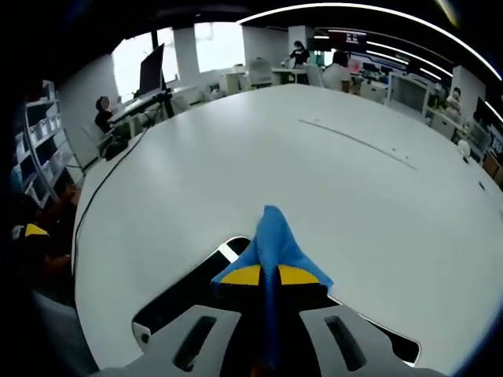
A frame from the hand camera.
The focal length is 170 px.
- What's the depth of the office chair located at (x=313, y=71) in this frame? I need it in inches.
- 56 inches.
